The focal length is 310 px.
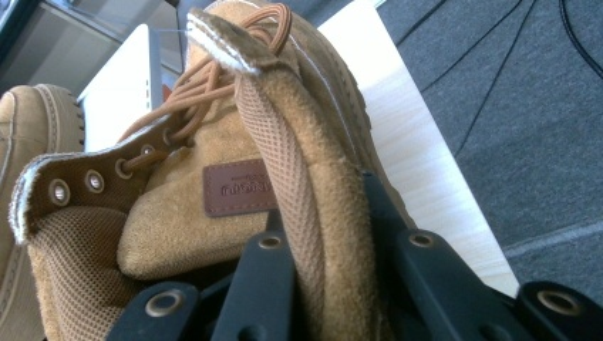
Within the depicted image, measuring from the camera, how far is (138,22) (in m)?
1.437

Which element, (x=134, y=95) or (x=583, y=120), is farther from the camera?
(x=583, y=120)

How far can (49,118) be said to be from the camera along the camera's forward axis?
1.088ft

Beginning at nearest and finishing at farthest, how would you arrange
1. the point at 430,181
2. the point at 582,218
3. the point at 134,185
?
the point at 134,185 → the point at 430,181 → the point at 582,218

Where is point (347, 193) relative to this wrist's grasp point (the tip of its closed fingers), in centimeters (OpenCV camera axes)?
(0.2, -0.1, -4.3)

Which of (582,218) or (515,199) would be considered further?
(515,199)

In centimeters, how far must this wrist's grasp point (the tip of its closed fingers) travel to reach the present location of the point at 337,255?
4.8

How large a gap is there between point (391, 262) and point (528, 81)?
94.6 cm

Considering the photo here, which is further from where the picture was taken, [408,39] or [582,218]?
[408,39]

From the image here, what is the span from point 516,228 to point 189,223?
0.850 metres

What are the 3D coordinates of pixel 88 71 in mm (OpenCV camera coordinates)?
(-1089, -509, 1576)

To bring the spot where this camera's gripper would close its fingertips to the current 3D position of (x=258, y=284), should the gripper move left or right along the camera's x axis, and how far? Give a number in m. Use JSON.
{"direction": "left", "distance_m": 0.017}

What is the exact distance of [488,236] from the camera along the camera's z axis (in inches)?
9.84

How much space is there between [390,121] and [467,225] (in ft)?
0.411

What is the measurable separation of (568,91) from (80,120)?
3.224ft

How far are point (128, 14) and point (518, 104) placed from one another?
156.3 centimetres

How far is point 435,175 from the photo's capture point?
0.284 metres

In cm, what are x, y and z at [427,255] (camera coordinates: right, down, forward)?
(2.7, 1.8, 6.7)

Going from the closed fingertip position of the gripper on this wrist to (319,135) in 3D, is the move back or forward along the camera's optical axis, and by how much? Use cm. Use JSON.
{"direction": "back", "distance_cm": 4.0}

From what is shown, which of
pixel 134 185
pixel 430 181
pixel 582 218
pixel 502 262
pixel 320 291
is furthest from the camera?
pixel 582 218

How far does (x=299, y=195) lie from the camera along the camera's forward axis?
0.070 meters

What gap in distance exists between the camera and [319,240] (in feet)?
0.222

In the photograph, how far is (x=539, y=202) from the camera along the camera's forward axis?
0.719 m

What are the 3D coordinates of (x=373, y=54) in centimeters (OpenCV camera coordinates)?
(8.3, -13.3, 35.4)

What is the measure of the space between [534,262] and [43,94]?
94.3cm

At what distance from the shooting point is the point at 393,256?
0.072 metres

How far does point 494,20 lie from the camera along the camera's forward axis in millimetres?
871
